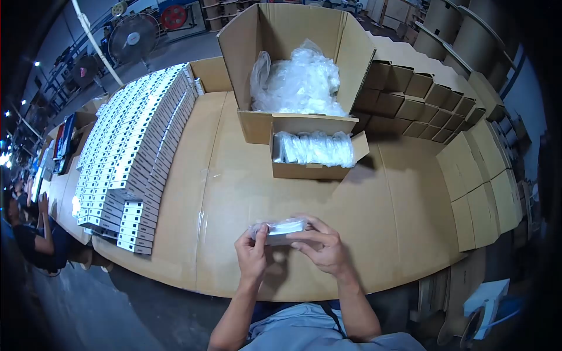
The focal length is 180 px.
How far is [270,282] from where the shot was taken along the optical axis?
40.9cm

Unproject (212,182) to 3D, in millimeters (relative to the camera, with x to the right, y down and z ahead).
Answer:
(-203, 22, 548)

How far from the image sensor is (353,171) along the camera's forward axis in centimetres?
54.1

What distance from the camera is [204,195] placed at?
0.531 metres

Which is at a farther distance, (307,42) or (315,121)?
(307,42)

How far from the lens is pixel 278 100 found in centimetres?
51.1

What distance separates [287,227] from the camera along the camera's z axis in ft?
1.124

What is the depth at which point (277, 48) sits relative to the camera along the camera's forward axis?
0.531m

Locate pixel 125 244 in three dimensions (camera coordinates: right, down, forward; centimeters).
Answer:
(-44.0, 20.1, 35.9)

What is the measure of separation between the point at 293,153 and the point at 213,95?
0.490 metres

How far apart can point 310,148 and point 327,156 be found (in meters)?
0.049

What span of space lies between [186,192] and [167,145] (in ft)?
0.603

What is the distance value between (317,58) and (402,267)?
2.429ft

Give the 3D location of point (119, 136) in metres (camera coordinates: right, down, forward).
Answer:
(-0.525, -0.132, 0.421)

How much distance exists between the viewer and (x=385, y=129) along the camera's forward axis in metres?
0.585

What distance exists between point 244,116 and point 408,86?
0.520m

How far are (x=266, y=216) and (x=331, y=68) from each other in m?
0.526

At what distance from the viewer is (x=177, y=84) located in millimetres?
543

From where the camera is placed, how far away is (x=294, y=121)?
1.471 ft

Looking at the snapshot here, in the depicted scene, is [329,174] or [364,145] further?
[329,174]
